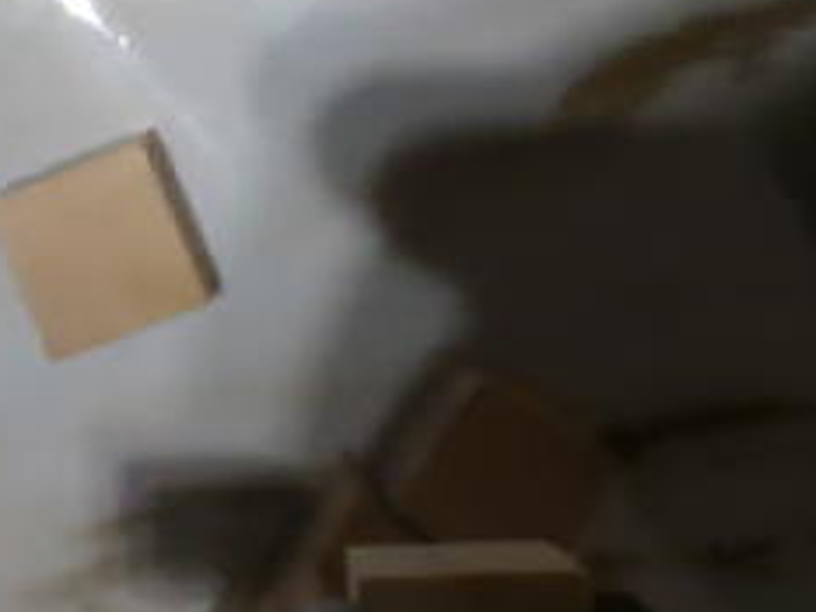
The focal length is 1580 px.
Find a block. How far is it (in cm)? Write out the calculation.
Location: (92, 222)
Edge pixels: (19, 282), (187, 213)
Apparent size = √((187 - 19)² + (282 - 213)²) = 182 px
Physical size ≈ 3.1 cm
Distance from the camera = focal length · physical size / apparent size = 1580 · 3.1 / 182 = 26.9 cm
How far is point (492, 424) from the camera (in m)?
0.276
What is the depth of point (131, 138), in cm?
26.9
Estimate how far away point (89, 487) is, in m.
0.307
